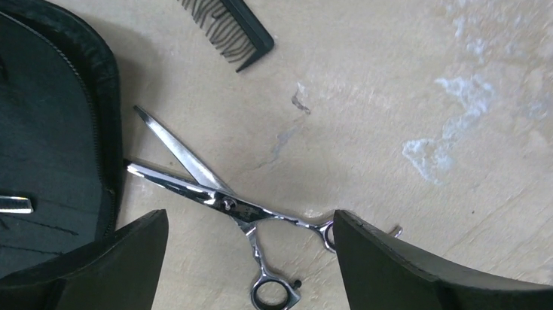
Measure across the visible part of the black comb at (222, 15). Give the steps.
Actual span ≈ 2.3 cm
Edge pixels: (204, 29), (242, 0)
Span in the image = √((242 − 204)² + (29 − 0)²) = 48 px
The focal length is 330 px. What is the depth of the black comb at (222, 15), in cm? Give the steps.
Distance = focal length × actual span / span in the image = 330 × 2.3 / 48 = 15.8 cm
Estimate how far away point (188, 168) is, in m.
0.18
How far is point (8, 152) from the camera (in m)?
0.17
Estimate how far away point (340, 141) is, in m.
0.18
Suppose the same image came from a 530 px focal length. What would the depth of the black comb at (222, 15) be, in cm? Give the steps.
Distance = focal length × actual span / span in the image = 530 × 2.3 / 48 = 25.4 cm
